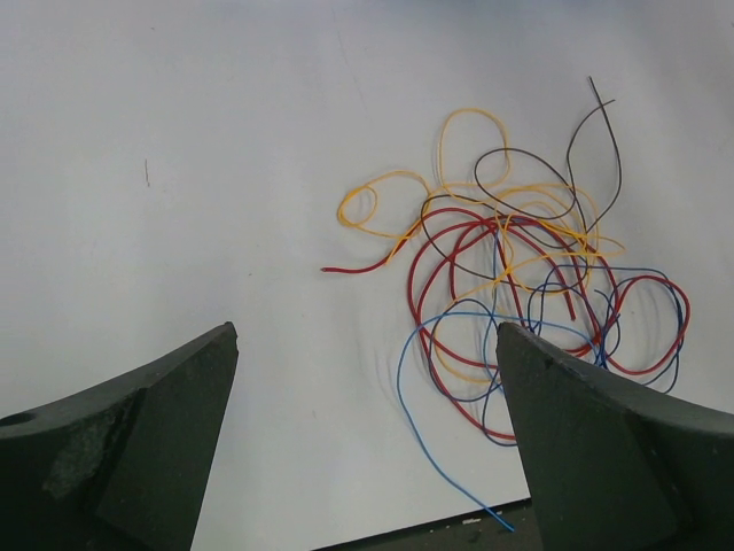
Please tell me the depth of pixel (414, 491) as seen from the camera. It's roughly 35.1 cm from the lens.
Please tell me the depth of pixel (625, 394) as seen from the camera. It's roughly 8.7 cm from the lens.
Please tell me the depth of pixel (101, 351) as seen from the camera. It's roughly 33.6 cm from the lens.
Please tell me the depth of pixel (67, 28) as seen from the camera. It's roughly 39.4 cm from the lens.
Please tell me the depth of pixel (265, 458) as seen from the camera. It's roughly 33.9 cm from the lens.
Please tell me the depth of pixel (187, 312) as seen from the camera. It's roughly 35.4 cm from the lens.
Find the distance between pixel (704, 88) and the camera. 50.9 cm, roughly.
